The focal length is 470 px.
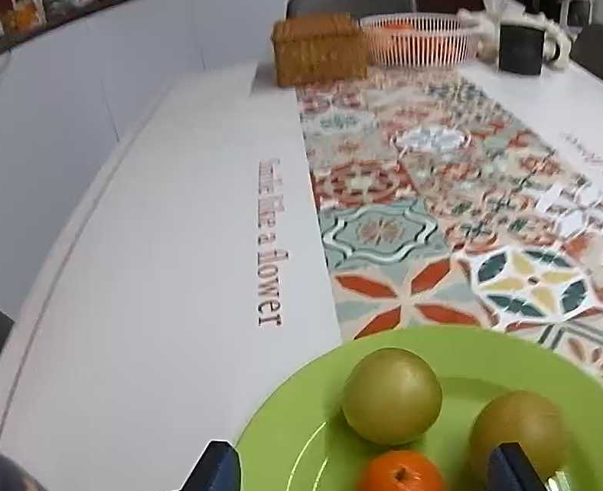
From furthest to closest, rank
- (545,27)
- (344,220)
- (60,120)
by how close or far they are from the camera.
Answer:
(60,120) → (545,27) → (344,220)

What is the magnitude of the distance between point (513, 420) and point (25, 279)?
4.014 feet

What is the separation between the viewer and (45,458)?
257mm

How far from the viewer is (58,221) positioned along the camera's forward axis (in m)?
1.305

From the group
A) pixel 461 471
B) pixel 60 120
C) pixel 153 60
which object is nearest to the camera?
pixel 461 471

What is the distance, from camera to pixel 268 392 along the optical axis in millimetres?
277

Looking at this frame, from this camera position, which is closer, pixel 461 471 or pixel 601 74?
pixel 461 471

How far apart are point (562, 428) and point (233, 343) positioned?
21.6 cm

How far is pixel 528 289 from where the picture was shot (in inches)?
12.37

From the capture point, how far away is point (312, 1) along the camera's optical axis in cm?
121.2

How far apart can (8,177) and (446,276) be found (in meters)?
1.167

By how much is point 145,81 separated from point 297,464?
6.176 ft

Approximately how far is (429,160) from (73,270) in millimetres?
391

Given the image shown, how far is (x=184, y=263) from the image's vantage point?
1.334 feet

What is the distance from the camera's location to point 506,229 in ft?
1.235

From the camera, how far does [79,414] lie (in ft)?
0.936

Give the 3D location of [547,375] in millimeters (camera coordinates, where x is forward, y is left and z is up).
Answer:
(229, -137, -69)

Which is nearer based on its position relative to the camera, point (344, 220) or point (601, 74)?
point (344, 220)

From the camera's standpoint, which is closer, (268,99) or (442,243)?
(442,243)

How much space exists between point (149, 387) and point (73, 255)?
9.13 inches

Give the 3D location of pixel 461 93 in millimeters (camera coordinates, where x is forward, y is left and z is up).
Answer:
(689, -241, 249)

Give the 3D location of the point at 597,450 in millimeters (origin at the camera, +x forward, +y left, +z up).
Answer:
(189, -151, -100)

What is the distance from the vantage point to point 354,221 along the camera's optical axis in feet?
1.369
